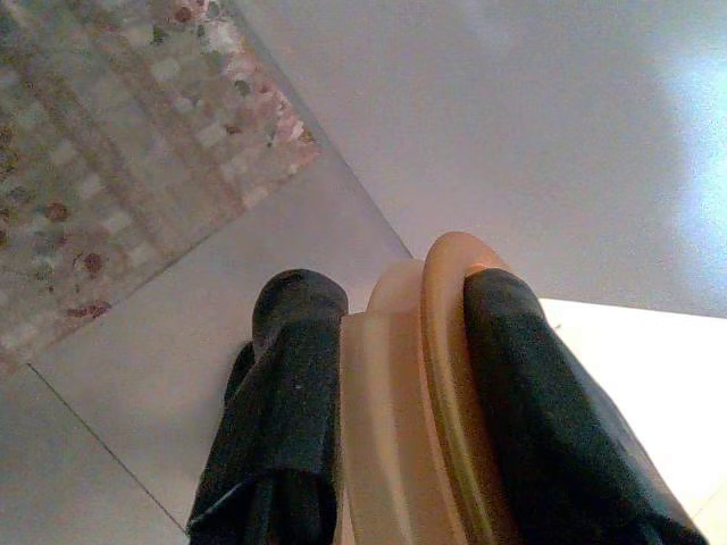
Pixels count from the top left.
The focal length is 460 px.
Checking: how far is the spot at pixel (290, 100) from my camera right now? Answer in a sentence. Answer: The spot at pixel (290, 100) appears at a camera distance of 638 mm.
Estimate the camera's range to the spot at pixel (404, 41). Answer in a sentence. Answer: The spot at pixel (404, 41) has a depth from the camera of 357 mm.
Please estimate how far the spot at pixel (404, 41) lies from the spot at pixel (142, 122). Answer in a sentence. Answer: Measured point to point, the spot at pixel (404, 41) and the spot at pixel (142, 122) are 398 mm apart.
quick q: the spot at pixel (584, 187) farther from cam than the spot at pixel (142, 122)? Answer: nope
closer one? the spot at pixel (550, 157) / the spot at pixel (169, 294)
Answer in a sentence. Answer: The spot at pixel (550, 157) and the spot at pixel (169, 294) differ in depth, and the closer of them is the spot at pixel (550, 157).
